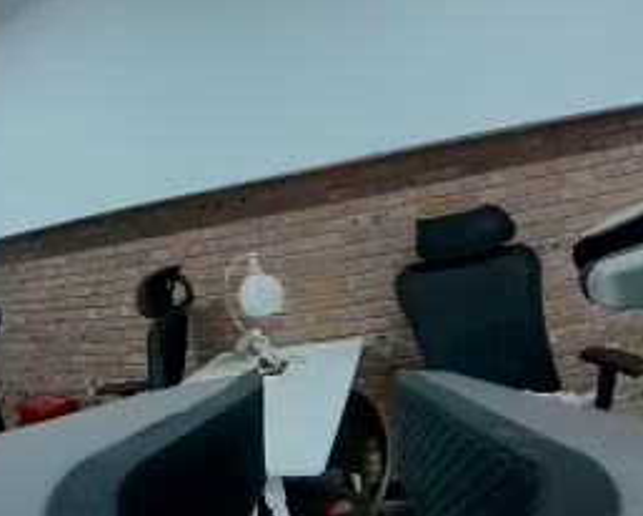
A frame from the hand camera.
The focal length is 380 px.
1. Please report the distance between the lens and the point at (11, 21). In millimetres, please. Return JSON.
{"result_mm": 1616}
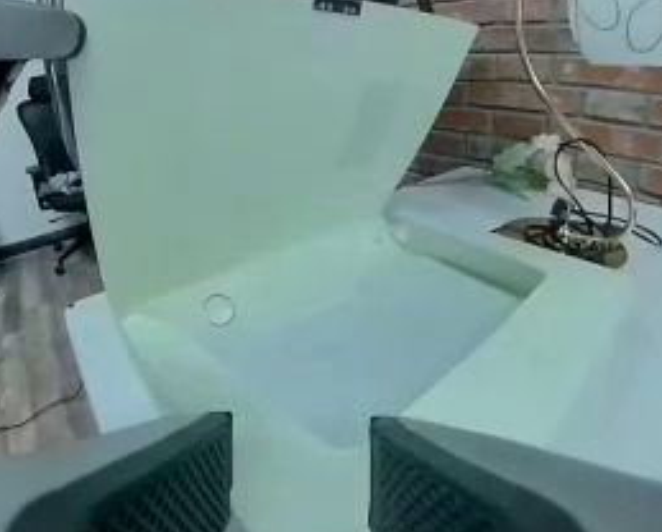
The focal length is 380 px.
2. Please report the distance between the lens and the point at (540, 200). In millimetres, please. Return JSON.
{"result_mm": 616}
